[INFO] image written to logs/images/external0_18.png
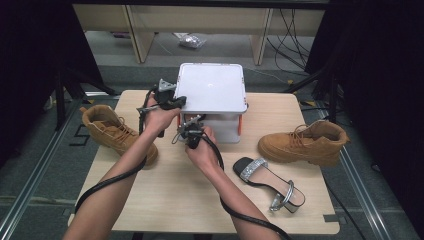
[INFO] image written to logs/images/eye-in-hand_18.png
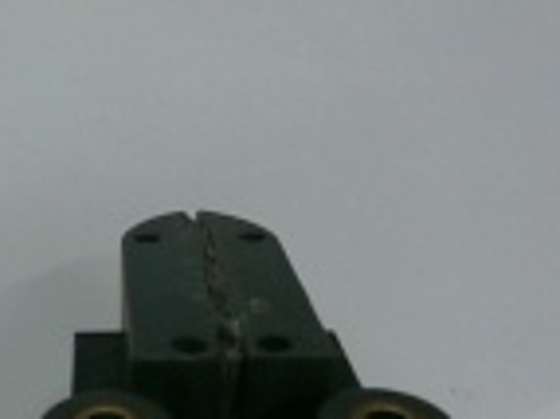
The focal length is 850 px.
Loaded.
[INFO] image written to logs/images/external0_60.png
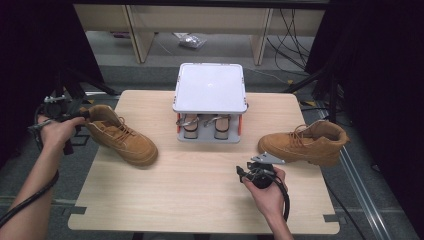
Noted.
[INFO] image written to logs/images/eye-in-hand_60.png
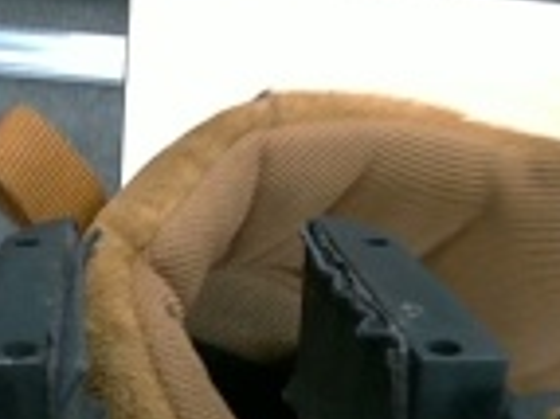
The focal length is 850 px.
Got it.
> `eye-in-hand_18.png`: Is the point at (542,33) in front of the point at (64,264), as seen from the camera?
no
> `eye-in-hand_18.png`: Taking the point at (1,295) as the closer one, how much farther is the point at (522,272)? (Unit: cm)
2.2 centimetres
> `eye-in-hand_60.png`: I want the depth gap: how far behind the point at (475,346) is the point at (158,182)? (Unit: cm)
4.1 centimetres
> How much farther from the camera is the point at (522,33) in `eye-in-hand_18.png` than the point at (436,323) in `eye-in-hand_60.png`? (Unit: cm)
9.8 centimetres
